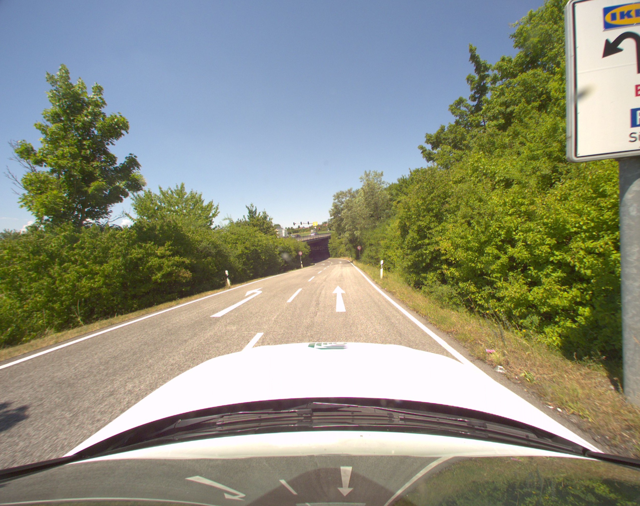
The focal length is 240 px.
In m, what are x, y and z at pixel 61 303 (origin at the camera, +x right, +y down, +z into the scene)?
(-7.06, 1.36, 6.44)

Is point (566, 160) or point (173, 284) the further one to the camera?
point (173, 284)

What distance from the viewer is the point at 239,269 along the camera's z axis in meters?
15.7

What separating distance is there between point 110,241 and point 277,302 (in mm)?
5932

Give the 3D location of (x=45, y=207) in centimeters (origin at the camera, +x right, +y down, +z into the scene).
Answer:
(-856, -134, 734)

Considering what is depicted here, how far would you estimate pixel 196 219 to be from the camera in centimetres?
1690

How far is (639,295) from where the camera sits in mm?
3388

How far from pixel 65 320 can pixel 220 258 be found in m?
7.63

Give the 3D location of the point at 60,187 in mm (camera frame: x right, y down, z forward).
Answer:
(-9780, -2330, 8884)

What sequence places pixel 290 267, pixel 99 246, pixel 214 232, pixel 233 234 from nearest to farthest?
1. pixel 99 246
2. pixel 214 232
3. pixel 233 234
4. pixel 290 267

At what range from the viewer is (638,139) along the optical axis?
2.27 m

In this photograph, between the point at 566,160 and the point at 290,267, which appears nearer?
the point at 566,160

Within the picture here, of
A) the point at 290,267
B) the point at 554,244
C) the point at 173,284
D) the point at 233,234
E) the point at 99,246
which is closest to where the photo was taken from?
the point at 554,244

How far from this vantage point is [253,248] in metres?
19.1

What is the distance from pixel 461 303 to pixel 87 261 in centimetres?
1113

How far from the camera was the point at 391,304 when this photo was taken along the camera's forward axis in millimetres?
7013

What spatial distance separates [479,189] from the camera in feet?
20.7

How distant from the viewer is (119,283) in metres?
8.07

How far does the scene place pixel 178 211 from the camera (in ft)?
56.7

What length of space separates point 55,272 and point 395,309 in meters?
9.07

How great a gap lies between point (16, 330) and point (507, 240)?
11.0 metres

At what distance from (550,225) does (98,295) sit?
11592 millimetres

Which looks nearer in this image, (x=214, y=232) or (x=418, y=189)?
(x=418, y=189)
